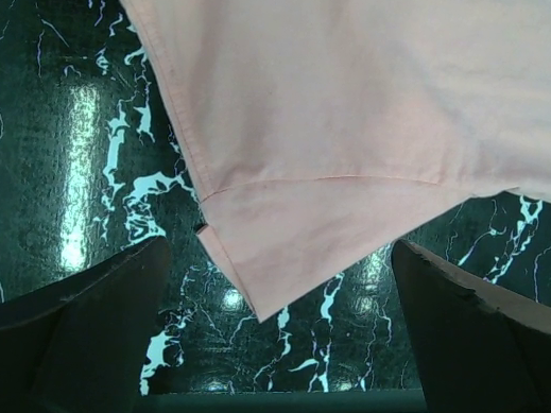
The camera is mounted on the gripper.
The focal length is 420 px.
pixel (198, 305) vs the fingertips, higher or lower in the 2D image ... lower
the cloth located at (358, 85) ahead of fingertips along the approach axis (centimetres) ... 14.9
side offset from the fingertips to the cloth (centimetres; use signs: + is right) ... 4.9
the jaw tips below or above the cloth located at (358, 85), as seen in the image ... below
